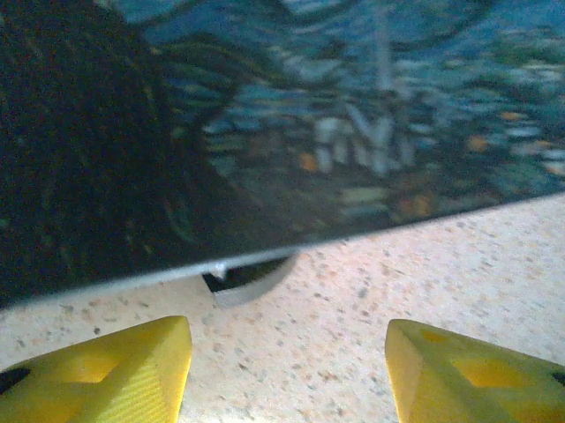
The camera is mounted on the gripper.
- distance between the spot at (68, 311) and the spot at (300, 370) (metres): 0.089
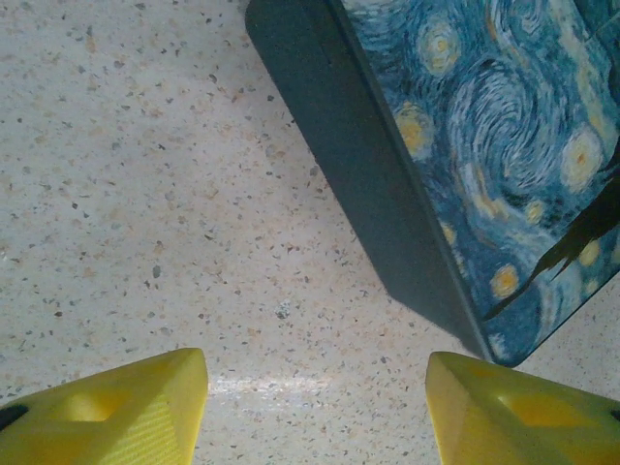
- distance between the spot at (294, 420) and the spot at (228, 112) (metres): 0.164
